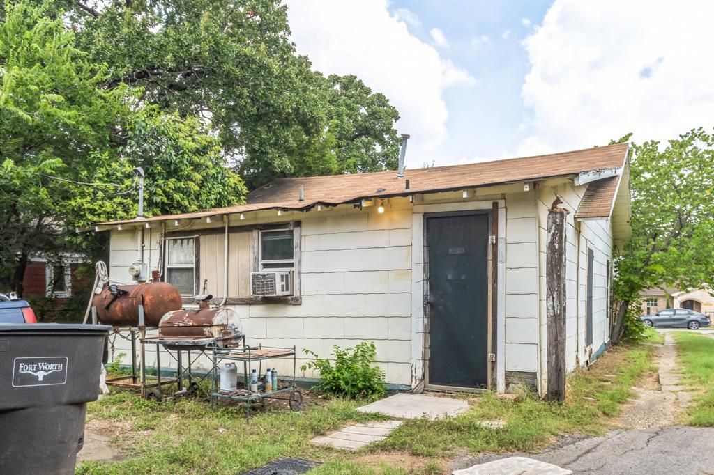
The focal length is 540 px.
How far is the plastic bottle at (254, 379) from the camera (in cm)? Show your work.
Edge pixels: (254, 369), (253, 393)
Physical size ~ 26.1 cm
Apparent size = sqrt((254 - 253)**2 + (393 - 369)**2) = 24 px
Depth = focal length * physical size / apparent size = 540 * 26.1 / 24 = 587.2 cm
